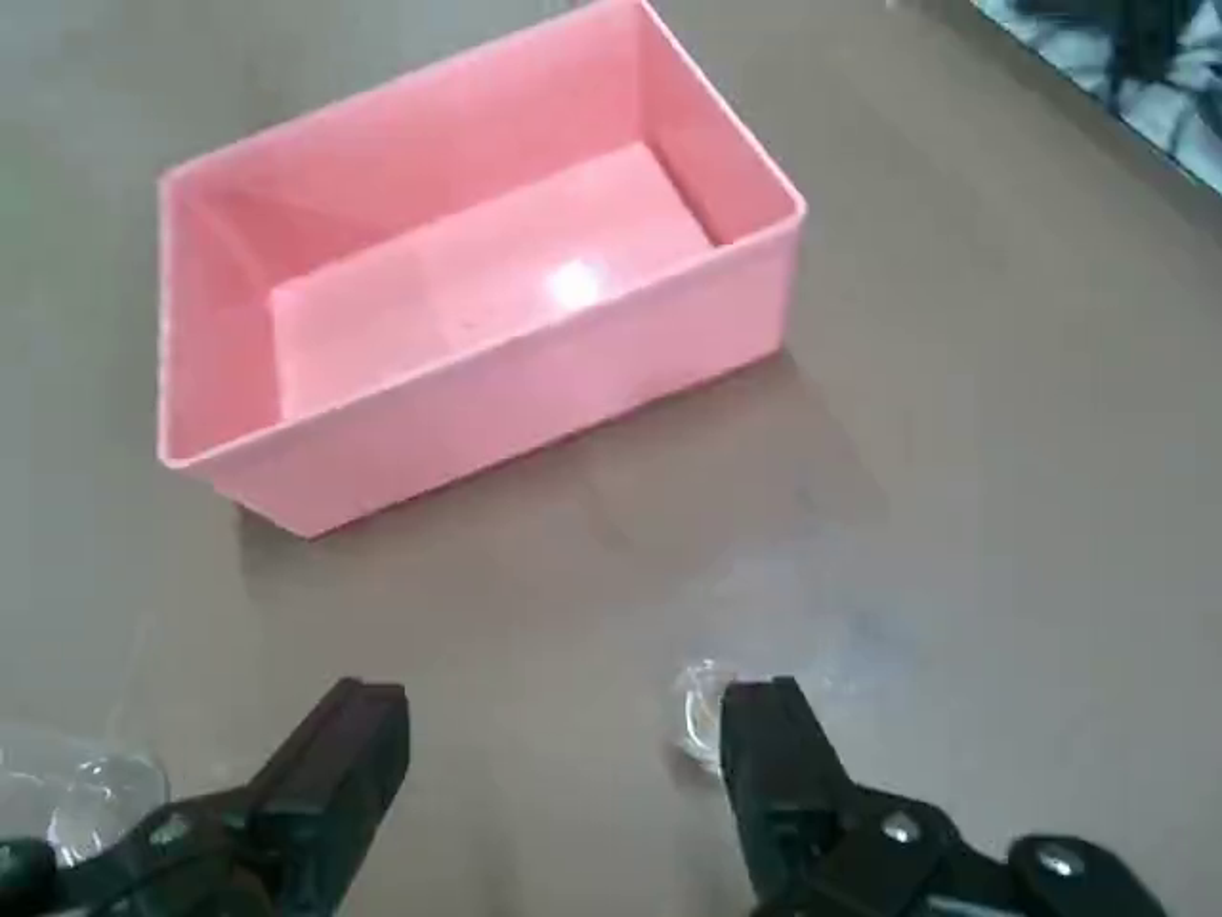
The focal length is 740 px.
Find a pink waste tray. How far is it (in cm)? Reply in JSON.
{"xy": [451, 268], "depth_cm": 51.2}
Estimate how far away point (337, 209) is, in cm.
50.6
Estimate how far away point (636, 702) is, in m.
0.34
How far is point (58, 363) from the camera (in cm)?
54.2
